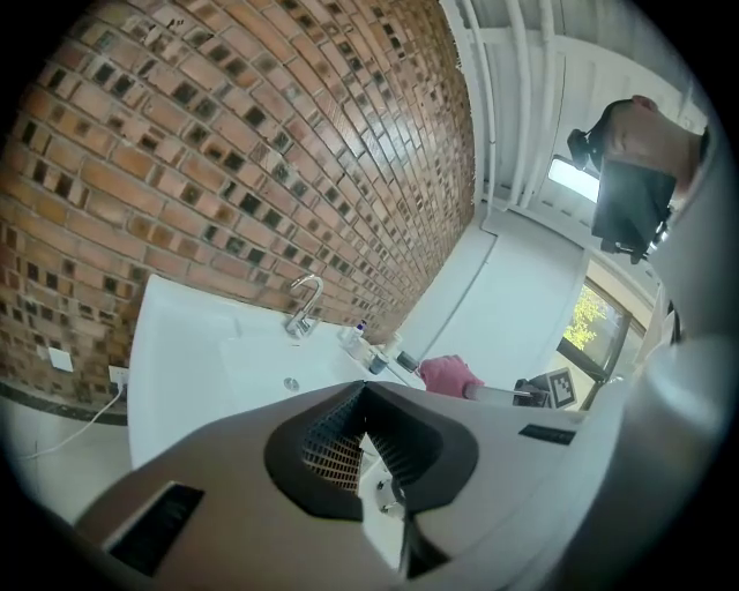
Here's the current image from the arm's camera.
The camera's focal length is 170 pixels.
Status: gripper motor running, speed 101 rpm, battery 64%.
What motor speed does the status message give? 101 rpm
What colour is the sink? White
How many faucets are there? There is one faucet.
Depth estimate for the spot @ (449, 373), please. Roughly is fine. About 238 mm.
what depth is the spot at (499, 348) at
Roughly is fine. About 1434 mm.
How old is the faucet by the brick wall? I can't tell the faucet's age from this photo.
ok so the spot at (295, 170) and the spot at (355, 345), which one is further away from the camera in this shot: The spot at (355, 345).
